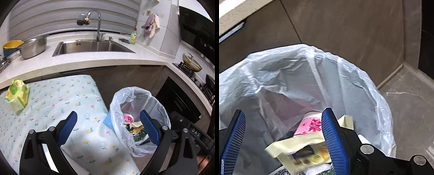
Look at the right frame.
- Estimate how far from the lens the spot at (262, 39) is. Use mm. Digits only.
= 467
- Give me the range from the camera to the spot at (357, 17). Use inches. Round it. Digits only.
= 24
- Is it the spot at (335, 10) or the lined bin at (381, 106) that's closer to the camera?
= lined bin at (381, 106)
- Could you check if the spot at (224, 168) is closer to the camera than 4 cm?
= No
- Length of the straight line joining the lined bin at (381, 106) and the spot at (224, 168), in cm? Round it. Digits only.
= 18
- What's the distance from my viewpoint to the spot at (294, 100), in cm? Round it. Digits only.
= 35
